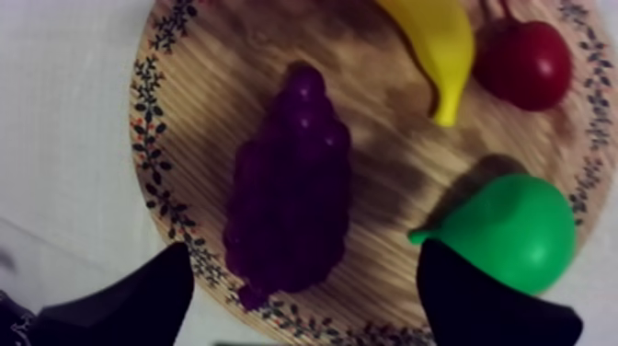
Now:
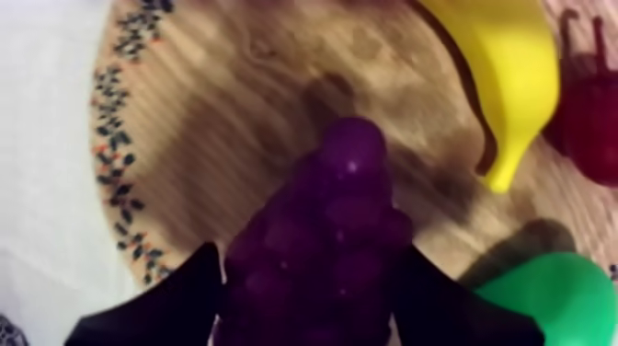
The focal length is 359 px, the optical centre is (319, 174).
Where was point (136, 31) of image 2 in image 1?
[169, 30]
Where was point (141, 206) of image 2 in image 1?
[169, 167]
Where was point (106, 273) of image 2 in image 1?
[134, 238]
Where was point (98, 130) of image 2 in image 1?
[137, 106]
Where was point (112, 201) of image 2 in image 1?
[144, 166]
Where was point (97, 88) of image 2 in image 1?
[137, 74]
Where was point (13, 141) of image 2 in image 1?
[58, 127]
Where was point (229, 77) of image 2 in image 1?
[238, 60]
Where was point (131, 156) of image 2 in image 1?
[162, 126]
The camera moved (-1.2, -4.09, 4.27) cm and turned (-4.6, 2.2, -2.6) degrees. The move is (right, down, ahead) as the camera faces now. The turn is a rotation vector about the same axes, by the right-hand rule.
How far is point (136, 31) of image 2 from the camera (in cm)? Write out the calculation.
Same point in image 1: (169, 30)
Lens distortion: too large to triangulate
Depth by eye ~ 13.1 cm
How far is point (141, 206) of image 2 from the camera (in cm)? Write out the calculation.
Same point in image 1: (169, 167)
Lens distortion: too large to triangulate
Depth by eye ~ 16.2 cm
